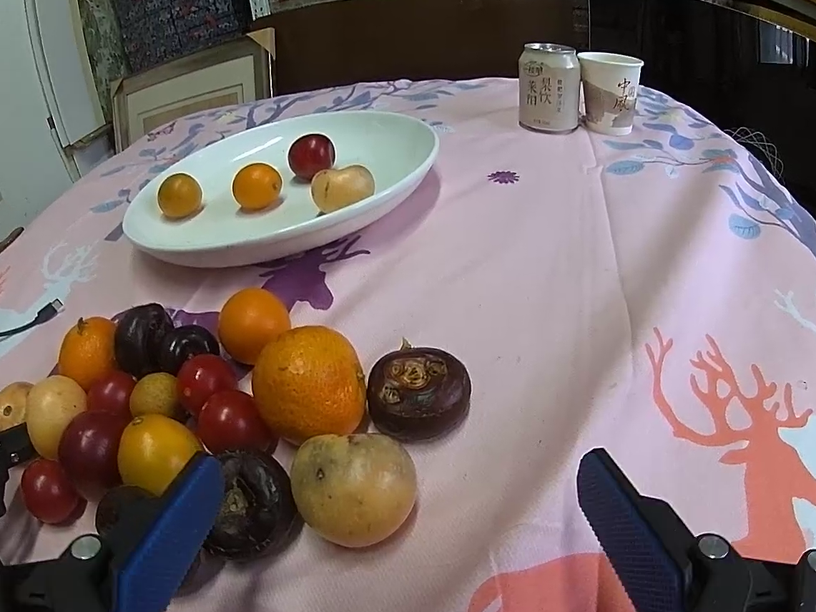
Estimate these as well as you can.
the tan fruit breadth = 40 millimeters
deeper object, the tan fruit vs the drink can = The drink can
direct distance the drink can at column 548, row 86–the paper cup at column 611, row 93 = 68 millimeters
